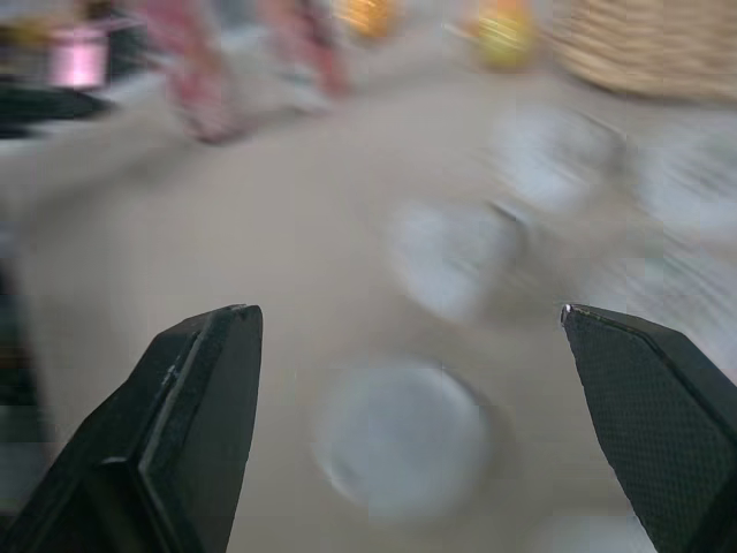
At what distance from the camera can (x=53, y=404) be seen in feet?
0.809

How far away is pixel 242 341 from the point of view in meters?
0.085

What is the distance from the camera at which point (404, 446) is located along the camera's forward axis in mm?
183

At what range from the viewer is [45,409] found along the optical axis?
0.245 meters

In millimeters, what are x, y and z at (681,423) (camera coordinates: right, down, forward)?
(45, 21, 64)

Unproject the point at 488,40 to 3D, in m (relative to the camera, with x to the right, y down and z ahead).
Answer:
(0.117, -0.227, 0.435)

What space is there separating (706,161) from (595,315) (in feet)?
0.721

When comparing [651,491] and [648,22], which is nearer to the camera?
[651,491]

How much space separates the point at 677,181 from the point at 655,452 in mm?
230

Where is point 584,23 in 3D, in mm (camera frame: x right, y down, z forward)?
(172, -201, 357)

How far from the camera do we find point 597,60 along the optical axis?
357mm

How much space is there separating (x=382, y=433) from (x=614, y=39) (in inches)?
13.44

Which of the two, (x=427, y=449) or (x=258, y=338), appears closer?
(x=258, y=338)

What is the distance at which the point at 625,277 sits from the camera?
8.62 inches

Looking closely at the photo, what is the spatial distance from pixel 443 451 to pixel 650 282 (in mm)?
129

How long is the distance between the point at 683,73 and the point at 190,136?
0.436 meters

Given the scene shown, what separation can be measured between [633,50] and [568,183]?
0.475ft

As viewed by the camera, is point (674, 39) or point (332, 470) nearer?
point (332, 470)

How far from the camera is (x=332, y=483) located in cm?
17.4

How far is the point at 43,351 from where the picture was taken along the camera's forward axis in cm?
28.0

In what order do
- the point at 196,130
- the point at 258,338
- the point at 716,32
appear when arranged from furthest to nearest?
the point at 196,130, the point at 716,32, the point at 258,338

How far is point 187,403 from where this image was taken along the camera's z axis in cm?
6.1

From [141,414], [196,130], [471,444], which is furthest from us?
[196,130]
